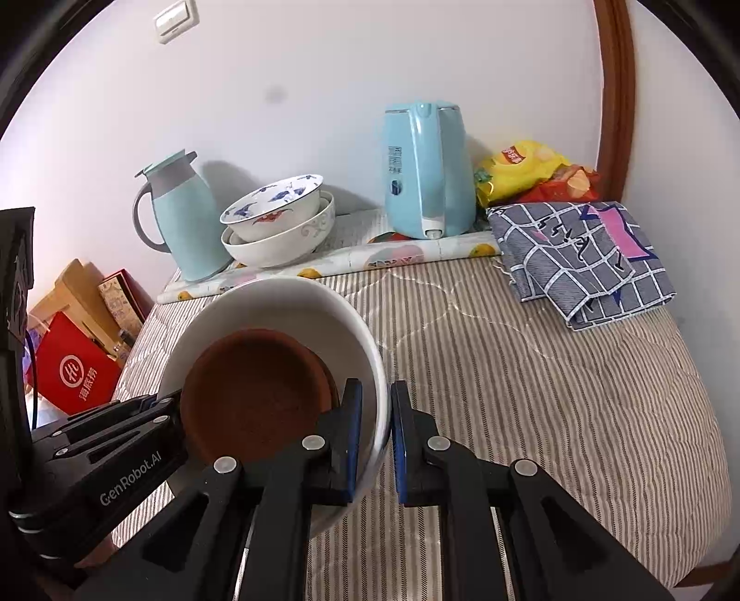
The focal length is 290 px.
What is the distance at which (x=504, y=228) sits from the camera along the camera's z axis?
0.319 m

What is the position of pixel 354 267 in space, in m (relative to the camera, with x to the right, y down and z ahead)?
(-0.029, -0.066, 0.387)

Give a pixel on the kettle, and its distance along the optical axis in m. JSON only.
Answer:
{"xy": [428, 171], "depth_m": 0.287}

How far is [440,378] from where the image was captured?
0.273m

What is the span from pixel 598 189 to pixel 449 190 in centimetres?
24.5

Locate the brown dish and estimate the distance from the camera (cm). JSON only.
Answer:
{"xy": [255, 392], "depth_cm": 12.9}

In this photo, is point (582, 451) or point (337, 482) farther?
point (582, 451)

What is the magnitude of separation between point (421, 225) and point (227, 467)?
384 mm

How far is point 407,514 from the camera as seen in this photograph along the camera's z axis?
0.628ft

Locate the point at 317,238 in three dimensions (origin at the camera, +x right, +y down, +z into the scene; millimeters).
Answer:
(-86, -112, 399)

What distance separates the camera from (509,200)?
40.9 cm

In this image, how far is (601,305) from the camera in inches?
10.98

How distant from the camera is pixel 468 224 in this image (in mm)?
407

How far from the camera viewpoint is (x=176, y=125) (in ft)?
1.178

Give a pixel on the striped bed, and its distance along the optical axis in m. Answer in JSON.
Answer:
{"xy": [532, 370], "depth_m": 0.257}

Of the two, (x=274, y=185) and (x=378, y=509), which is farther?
(x=274, y=185)

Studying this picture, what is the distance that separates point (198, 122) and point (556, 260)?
24.67 inches

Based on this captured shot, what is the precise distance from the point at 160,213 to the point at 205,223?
0.295 feet

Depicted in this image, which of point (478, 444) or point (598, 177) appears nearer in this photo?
point (478, 444)

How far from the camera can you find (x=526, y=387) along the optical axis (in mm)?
248
